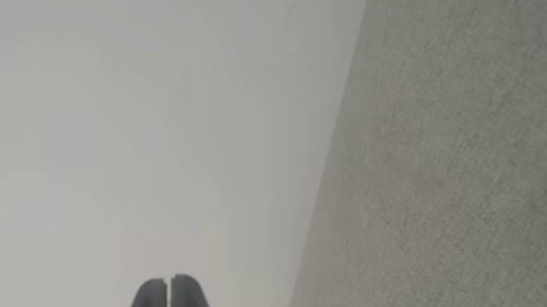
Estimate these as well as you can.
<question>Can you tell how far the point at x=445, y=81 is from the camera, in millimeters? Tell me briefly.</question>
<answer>The point at x=445, y=81 lies at roughly 275 mm from the camera.</answer>
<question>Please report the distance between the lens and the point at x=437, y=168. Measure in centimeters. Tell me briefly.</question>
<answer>The point at x=437, y=168 appears at a camera distance of 27.0 cm.</answer>
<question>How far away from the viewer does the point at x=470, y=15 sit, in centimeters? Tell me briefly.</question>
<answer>Seen from the camera, the point at x=470, y=15 lies at a depth of 26.0 cm.</answer>
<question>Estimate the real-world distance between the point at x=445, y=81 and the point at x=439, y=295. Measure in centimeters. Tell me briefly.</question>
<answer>The point at x=445, y=81 and the point at x=439, y=295 are 11.1 cm apart.</answer>
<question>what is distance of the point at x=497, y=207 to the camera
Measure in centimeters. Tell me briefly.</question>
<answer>From the viewpoint of this photo, the point at x=497, y=207 is 22.3 cm away.</answer>
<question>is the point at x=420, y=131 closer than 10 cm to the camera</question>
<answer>no</answer>
